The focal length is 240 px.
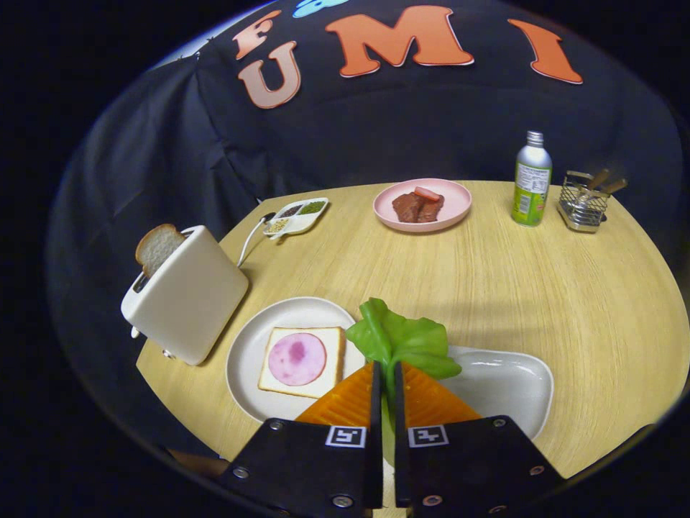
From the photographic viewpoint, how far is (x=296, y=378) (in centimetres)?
23.1

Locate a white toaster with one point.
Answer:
(185, 301)

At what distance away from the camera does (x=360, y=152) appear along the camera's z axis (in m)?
0.702

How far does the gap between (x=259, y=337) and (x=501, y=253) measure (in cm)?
39.7

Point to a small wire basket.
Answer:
(583,203)

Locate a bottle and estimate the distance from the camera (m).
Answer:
[531,180], 0.266 m

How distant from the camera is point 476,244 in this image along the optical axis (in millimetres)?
342

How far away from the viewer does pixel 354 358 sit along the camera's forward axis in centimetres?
24.3

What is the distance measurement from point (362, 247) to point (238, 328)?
0.924ft

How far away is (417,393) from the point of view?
93 millimetres

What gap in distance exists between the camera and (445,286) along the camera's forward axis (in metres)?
0.303

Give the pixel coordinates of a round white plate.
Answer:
(245,360)

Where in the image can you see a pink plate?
(458, 205)

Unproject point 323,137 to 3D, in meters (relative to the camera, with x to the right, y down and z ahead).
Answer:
(-0.096, -0.482, 0.717)

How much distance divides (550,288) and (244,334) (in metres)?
0.446

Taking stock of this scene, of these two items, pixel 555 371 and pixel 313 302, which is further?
pixel 313 302

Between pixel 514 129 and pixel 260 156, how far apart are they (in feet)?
3.239

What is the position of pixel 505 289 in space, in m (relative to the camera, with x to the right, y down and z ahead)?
(0.213, 0.046, 0.260)

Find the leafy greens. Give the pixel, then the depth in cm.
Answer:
(399, 342), 14.9 cm

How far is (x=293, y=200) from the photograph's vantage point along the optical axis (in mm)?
741

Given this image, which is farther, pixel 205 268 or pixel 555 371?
pixel 205 268

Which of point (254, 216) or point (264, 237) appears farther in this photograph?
point (254, 216)

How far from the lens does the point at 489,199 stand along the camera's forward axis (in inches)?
16.91
